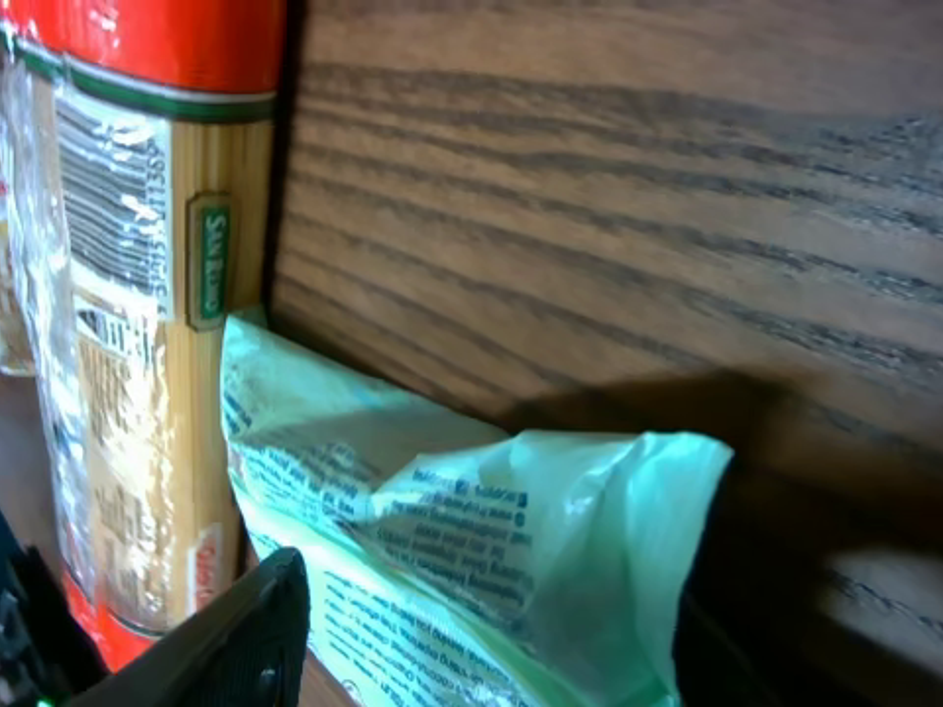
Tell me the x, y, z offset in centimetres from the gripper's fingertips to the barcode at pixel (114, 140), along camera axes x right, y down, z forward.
(-6.5, -7.3, 2.0)

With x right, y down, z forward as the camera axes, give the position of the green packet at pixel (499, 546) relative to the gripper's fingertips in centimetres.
(0.4, -0.8, -0.7)

